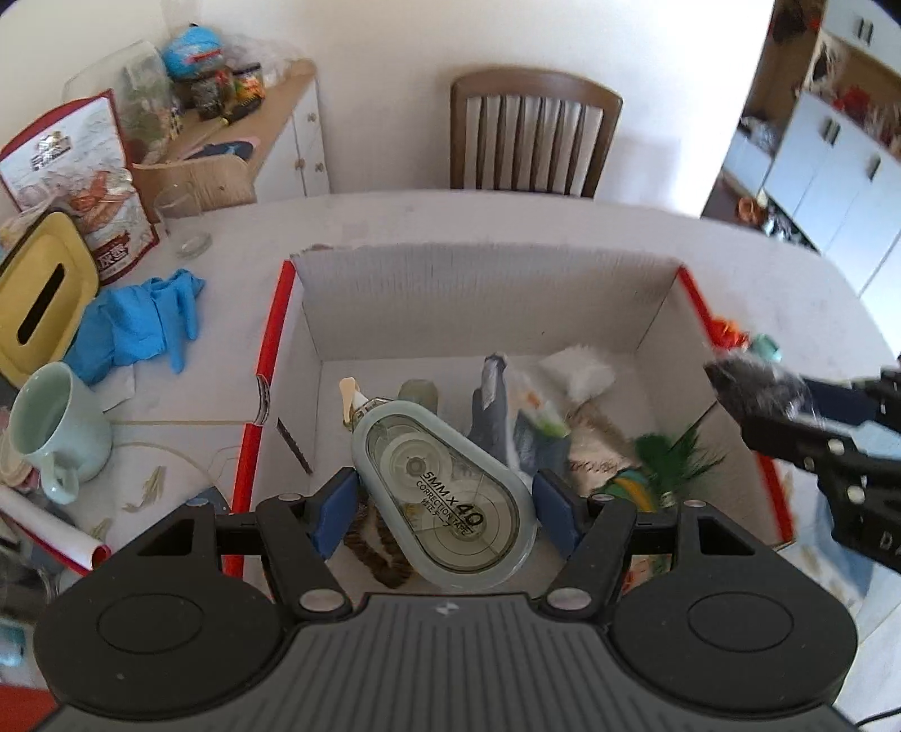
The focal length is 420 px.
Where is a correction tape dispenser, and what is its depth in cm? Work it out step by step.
Position in the image: (445, 496)
Endpoints: (398, 544), (472, 443)
Span in the image = √((472 - 398)² + (544 - 443)²) = 125 px
Physical span ≈ 4.5 cm
Depth = focal length · physical span / span in the image = 420 · 4.5 / 125 = 15.1 cm
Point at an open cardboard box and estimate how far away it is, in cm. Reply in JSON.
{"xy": [485, 293], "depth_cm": 29.3}
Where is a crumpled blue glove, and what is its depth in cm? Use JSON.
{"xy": [138, 321], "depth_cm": 31.0}
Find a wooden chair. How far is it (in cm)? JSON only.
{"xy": [540, 135], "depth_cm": 98.6}
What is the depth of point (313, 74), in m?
0.794
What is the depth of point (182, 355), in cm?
33.0
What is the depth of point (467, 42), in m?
0.803
